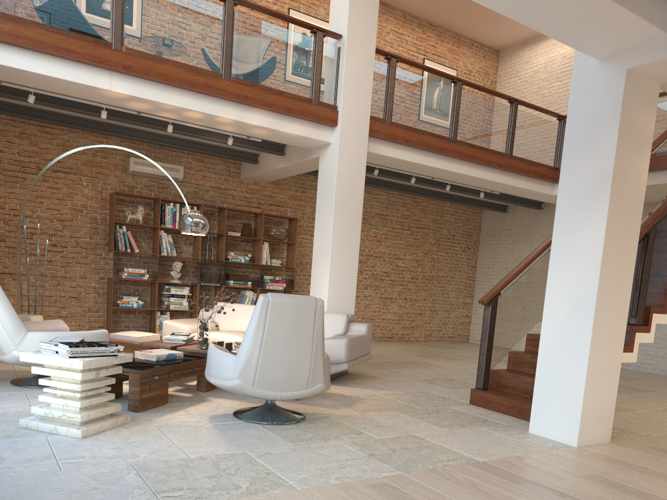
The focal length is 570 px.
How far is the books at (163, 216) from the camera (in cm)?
879.5
